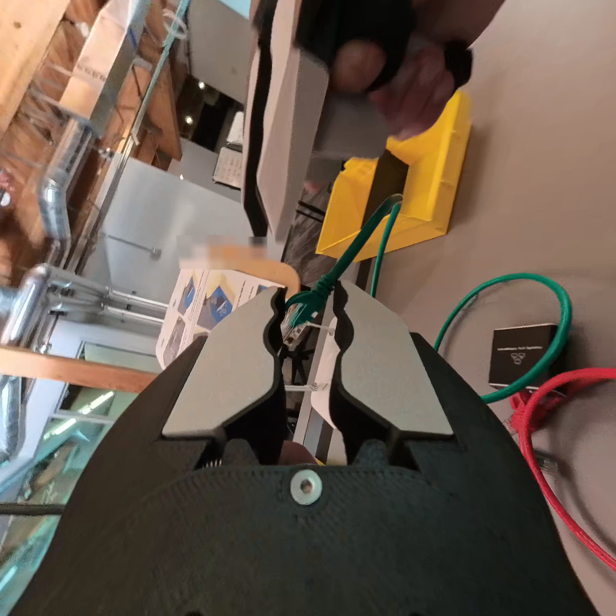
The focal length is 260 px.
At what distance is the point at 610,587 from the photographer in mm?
170

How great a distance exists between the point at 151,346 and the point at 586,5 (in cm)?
420.7

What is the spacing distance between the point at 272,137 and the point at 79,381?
2.97m

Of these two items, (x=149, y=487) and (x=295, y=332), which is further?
(x=295, y=332)

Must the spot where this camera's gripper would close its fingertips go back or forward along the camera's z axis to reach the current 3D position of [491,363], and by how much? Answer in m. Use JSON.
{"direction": "forward", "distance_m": 0.111}

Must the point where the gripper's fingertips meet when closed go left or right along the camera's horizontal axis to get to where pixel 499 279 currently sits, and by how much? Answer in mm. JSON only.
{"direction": "right", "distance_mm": 208}

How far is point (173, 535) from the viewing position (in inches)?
1.69

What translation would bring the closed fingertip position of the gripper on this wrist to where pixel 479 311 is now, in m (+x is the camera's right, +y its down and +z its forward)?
(0.204, 0.014, 0.165)

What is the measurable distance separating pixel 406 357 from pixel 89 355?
177.07 inches

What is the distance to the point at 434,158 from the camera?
1.510 ft

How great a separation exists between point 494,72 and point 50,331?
4.46 m

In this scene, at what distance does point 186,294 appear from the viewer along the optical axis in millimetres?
621

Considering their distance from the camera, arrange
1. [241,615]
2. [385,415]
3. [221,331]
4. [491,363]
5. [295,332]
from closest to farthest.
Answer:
[241,615], [385,415], [221,331], [491,363], [295,332]

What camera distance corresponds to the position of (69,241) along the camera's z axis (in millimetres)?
2900

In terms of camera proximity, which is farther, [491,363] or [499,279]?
[499,279]

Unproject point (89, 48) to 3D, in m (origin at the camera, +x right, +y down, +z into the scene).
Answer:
(-2.217, -2.634, 2.624)

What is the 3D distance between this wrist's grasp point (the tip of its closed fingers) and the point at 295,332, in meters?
0.42

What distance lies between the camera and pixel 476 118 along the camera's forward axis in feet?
1.30

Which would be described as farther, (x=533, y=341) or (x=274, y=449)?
(x=533, y=341)

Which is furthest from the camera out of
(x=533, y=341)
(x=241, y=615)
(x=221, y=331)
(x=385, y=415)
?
(x=533, y=341)

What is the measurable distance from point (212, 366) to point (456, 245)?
0.39 meters

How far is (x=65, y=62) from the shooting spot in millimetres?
3157

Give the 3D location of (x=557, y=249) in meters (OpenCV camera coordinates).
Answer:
(0.243, -0.057, 0.251)

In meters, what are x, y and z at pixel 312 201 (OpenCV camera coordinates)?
(0.076, -1.748, 4.236)

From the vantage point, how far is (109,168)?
12.932ft

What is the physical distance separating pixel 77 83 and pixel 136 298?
8.134ft

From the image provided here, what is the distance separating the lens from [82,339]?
329.9 cm
